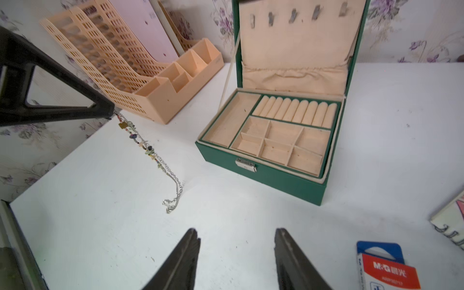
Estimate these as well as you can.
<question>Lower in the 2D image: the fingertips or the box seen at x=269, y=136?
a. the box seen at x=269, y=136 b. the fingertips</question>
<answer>b</answer>
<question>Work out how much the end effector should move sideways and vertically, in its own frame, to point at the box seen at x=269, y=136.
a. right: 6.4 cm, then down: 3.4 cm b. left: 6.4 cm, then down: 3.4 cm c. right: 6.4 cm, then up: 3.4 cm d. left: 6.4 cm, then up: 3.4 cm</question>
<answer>a</answer>
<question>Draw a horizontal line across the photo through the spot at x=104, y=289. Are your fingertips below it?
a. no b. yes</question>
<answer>a</answer>
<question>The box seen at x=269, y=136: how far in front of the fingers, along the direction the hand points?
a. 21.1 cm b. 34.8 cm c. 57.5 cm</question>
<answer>a</answer>
